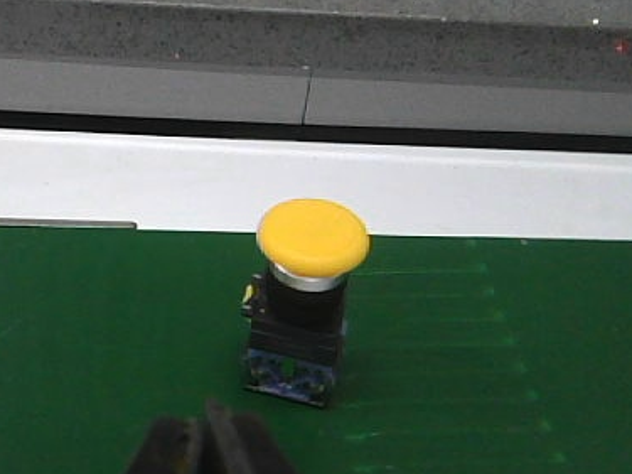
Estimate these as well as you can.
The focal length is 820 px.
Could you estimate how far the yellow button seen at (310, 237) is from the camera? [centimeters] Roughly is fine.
Approximately 28 cm.

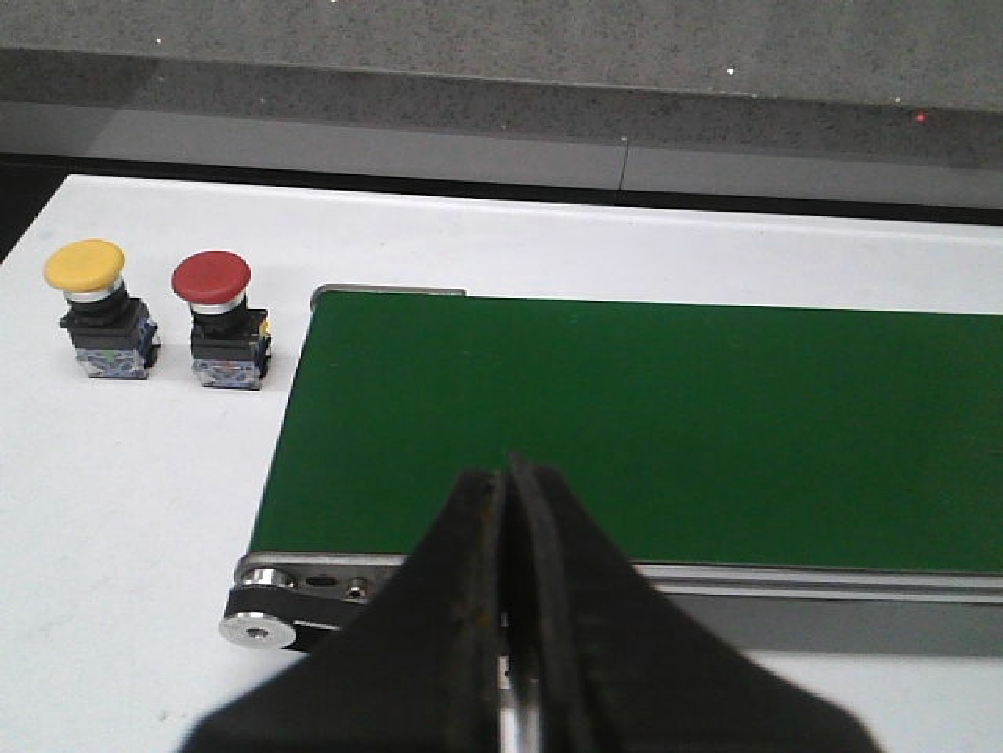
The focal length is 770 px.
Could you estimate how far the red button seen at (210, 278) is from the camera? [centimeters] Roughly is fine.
Approximately 40 cm.

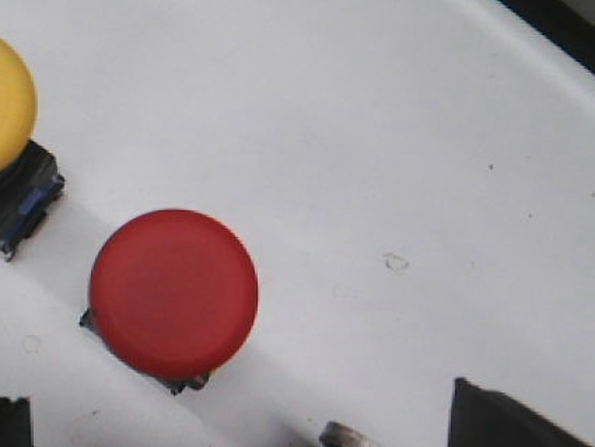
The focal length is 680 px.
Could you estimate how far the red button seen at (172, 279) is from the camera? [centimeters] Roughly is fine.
Approximately 15 cm.

